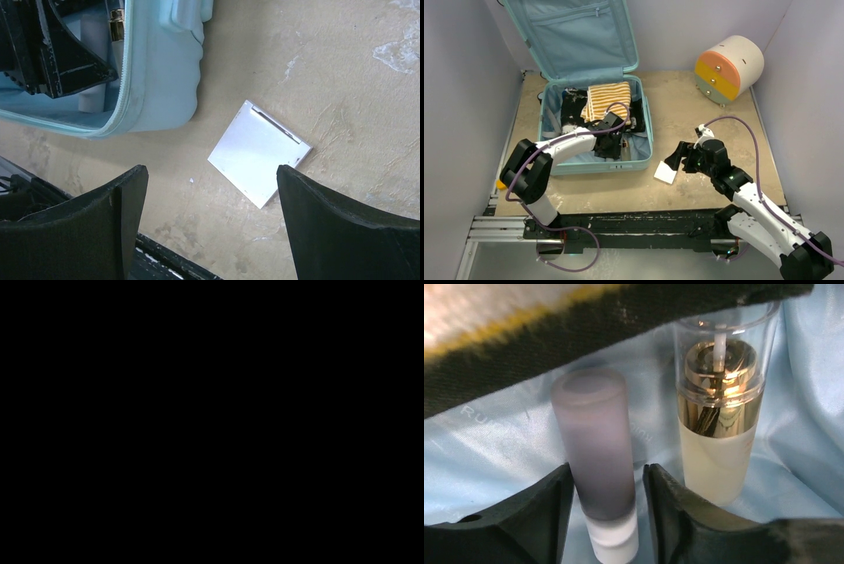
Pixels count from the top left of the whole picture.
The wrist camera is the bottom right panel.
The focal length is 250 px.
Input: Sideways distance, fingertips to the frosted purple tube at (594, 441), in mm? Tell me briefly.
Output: From here, 4 millimetres to the left.
